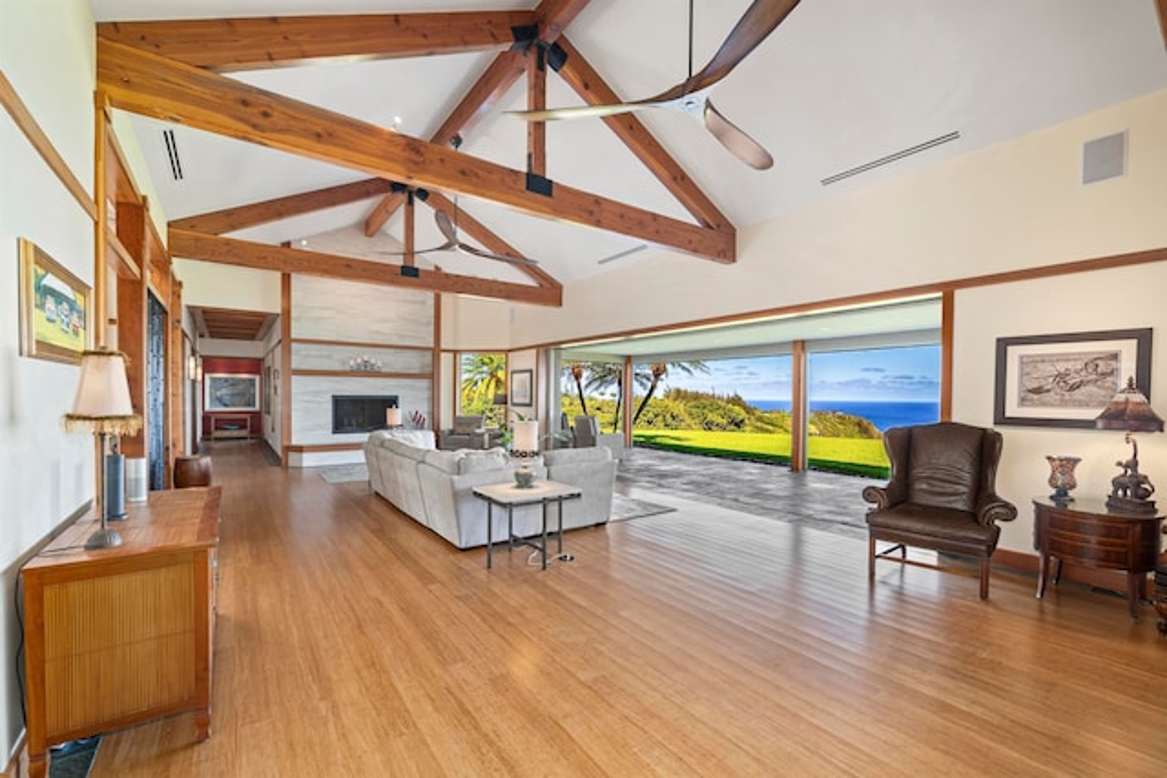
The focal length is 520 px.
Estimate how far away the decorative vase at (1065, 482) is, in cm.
352.0
